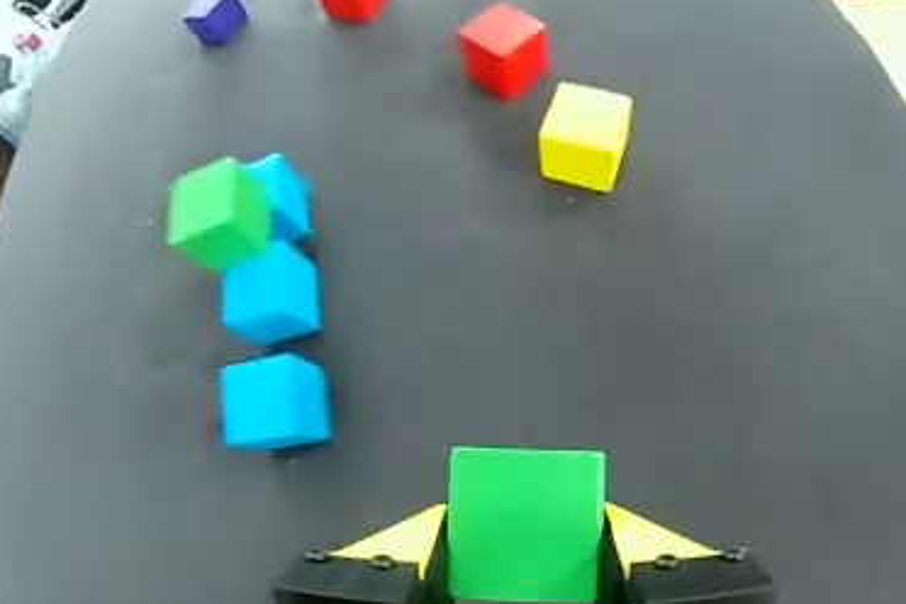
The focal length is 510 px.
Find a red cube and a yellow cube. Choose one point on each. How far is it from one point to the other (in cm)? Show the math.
Red cube: at (502, 40), depth ≈ 20.5 cm
Yellow cube: at (583, 137), depth ≈ 18.5 cm
Offset across the image ≈ 6.4 cm
Depth offset = 20.5 - 18.5 = 2.0 cm
Straight-line distance = sqrt(offset across the image^2 + depth offset^2) = sqrt(6.4^2 + 2.0^2) = 6.7 cm
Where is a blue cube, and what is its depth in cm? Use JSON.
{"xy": [273, 393], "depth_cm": 16.7}
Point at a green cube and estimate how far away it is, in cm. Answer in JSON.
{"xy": [524, 507], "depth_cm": 9.7}
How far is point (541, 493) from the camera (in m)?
0.10
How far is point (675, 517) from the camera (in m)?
0.17
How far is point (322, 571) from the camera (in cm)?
7.7
